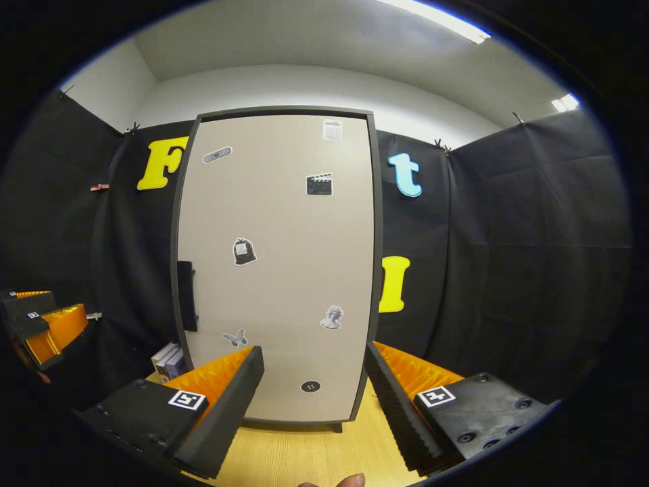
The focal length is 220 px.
The cabinet at (x=278, y=264) is how far from the camera (cm)? Roughly is fine. Use a full sentence.
Answer:
Relative to the camera, the cabinet at (x=278, y=264) sits at a depth of 33 centimeters.
Roughly how far is the cabinet at (x=278, y=264) from the dark vertical handle at (x=186, y=295) in the actual scene (cm)? Roughly is fine. Reply in plain English.
Answer:
Straight-line distance, the cabinet at (x=278, y=264) to the dark vertical handle at (x=186, y=295): 17 centimeters.
From the camera's point of view, which is nearer: the dark vertical handle at (x=186, y=295) or the spot at (x=440, y=317)? Use a full sentence.
Answer:
Checking the dark vertical handle at (x=186, y=295) against the spot at (x=440, y=317), the one with less depth is the dark vertical handle at (x=186, y=295).
